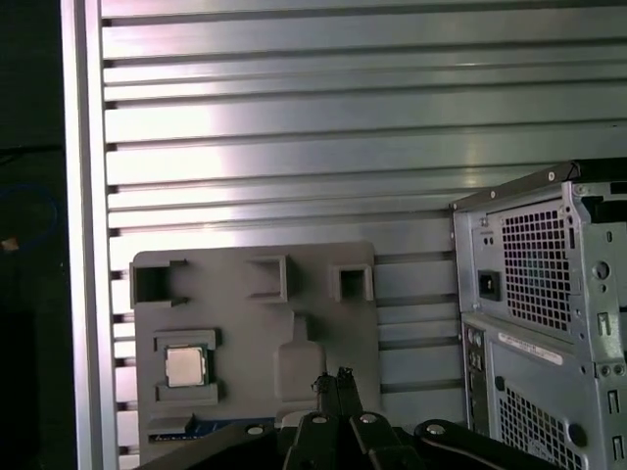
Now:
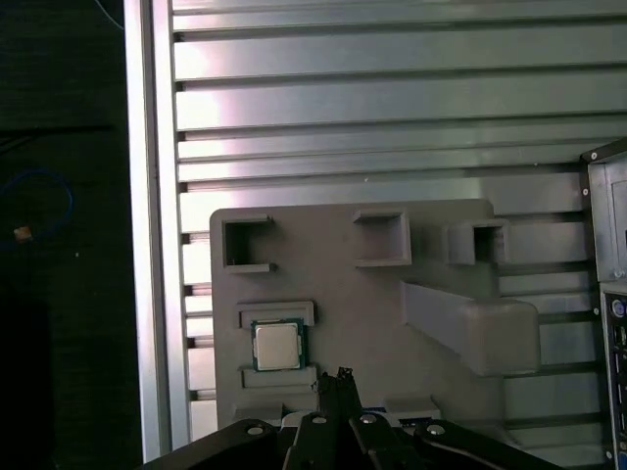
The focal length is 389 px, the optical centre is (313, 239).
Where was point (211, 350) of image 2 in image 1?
[134, 368]
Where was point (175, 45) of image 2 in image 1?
[106, 112]
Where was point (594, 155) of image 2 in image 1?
[454, 205]
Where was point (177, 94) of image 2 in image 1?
[107, 154]
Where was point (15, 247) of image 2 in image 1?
[3, 257]
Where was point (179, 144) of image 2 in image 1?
[109, 196]
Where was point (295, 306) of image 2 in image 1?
[200, 334]
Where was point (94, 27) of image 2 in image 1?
hidden
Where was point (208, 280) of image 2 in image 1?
[132, 310]
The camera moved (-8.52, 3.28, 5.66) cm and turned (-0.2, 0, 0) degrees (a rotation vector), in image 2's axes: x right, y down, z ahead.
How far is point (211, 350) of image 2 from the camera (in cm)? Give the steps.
In image 1: (134, 368)
Lens distortion: small
With the camera's turn undone = (134, 368) rotated by (0.2, 0, 0) degrees = (134, 366)
Parallax in x = 134 - 211 = -77 px
Pixels from centre = 134 - 313 = -179 px
Depth = (focal length * move right - pixels from centre * move ahead) / parallax = (389 * (-8.52) - (-179) * 5.66) / (-77) = (-3314.28 - (-1013.14)) / (-77) = -2301.14 / (-77) = 29.9 cm
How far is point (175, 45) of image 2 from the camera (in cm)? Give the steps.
In image 1: (106, 112)
Lens distortion: small
With the camera's turn undone = (106, 112) rotated by (0.2, 0, 0) degrees = (106, 110)
Parallax in x = 106 - 175 = -69 px
Pixels from centre = 106 - 313 = -207 px
Depth = (focal length * move right - pixels from centre * move ahead) / parallax = (389 * (-8.52) - (-207) * 5.66) / (-69) = (-3314.28 - (-1171.62)) / (-69) = -2142.66 / (-69) = 31.1 cm
